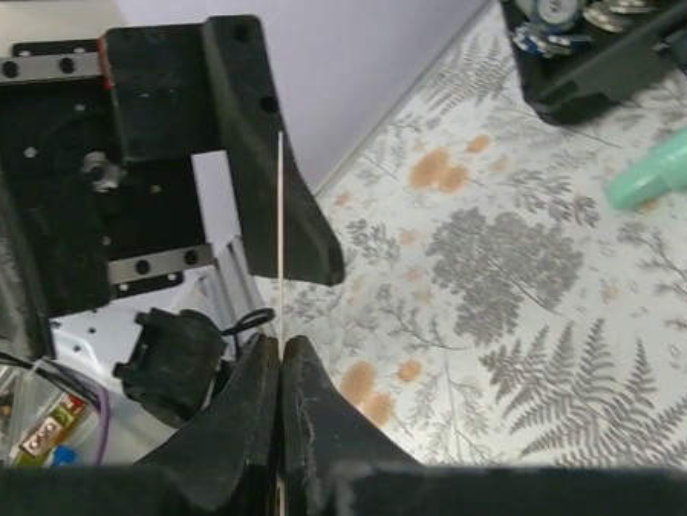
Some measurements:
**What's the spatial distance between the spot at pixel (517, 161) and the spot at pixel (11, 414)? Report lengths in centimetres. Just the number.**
101.5

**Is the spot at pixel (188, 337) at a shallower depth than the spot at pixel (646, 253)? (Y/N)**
N

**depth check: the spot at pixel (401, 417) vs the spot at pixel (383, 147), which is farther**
spot at pixel (383, 147)

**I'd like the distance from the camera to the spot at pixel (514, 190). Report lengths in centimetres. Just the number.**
54.6

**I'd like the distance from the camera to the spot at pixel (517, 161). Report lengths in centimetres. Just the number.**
56.0

